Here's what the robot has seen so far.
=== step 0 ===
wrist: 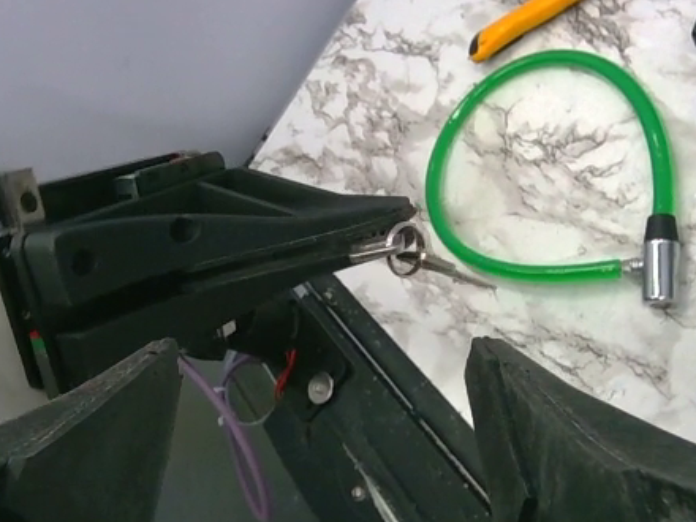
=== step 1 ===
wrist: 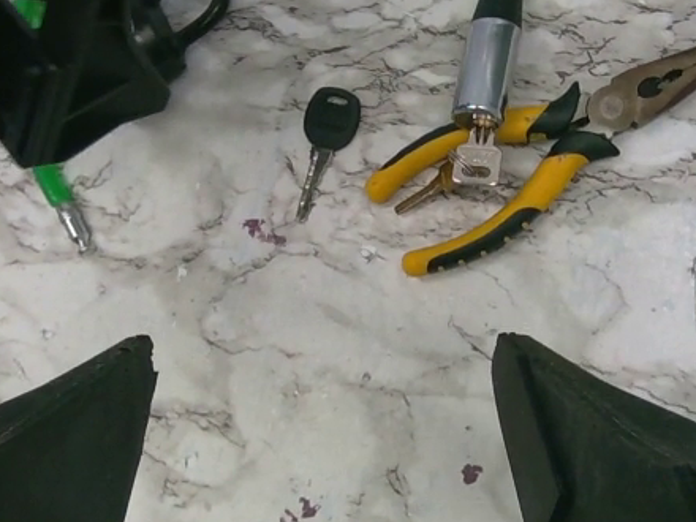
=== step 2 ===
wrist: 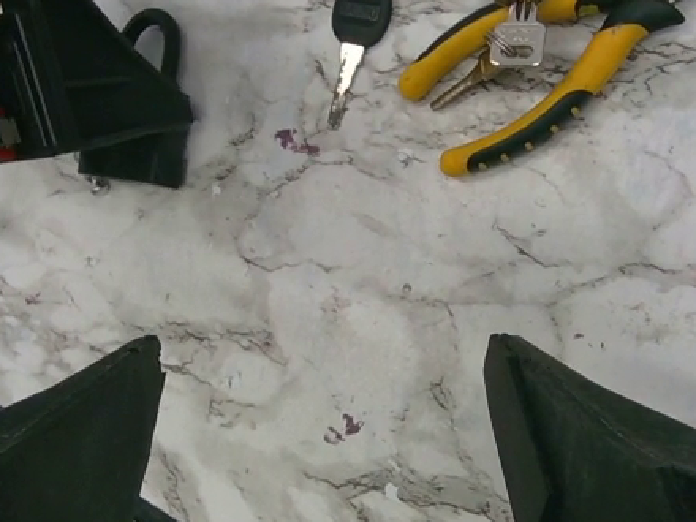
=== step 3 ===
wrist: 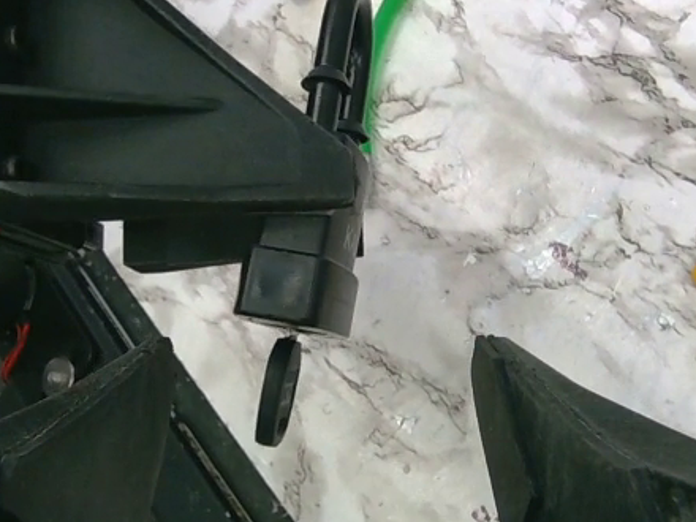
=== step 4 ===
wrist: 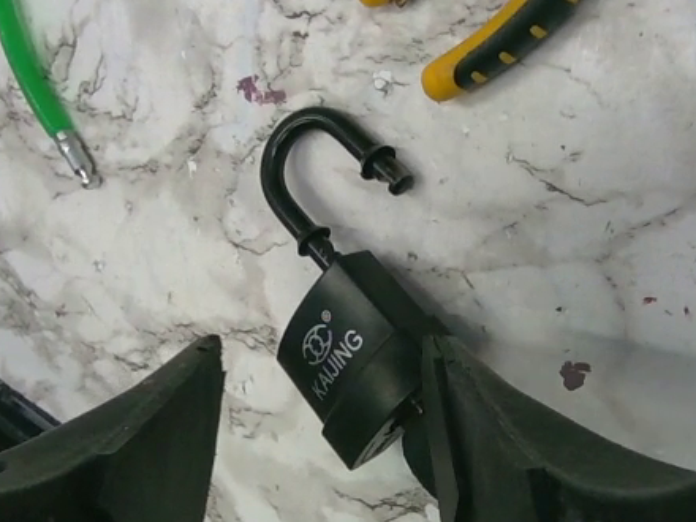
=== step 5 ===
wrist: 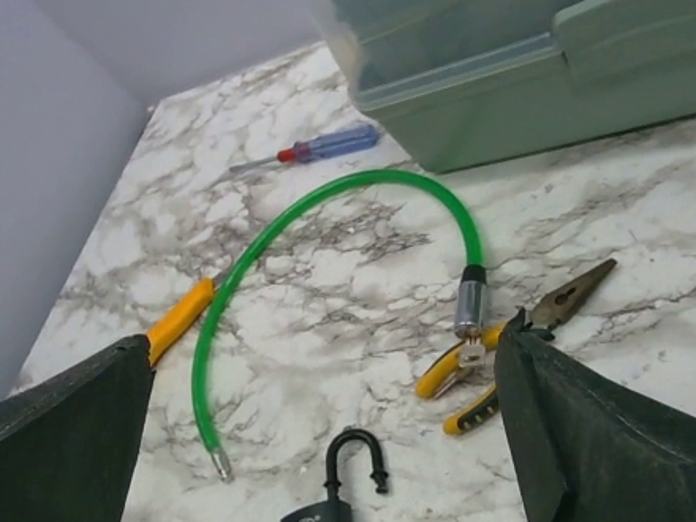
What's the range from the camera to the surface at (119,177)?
Approx. 38.6 inches
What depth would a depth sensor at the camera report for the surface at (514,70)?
Approx. 16.7 inches
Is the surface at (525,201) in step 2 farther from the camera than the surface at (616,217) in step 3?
No
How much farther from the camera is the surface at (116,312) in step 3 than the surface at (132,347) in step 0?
9.8 inches
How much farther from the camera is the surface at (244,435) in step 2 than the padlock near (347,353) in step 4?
5.2 inches
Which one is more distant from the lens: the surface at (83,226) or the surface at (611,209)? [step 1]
The surface at (83,226)
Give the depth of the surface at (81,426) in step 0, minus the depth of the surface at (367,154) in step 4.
-4.0 inches
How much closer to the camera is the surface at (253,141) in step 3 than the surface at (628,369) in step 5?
9.6 inches
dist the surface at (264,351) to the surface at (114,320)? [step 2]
Approx. 4.0 inches
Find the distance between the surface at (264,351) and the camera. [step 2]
Approx. 11.8 inches
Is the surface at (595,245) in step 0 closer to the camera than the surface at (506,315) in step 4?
No
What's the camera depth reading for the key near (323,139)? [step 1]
Approx. 11.4 inches
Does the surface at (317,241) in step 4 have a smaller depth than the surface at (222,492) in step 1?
Yes
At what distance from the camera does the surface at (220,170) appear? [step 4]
Approx. 9.8 inches
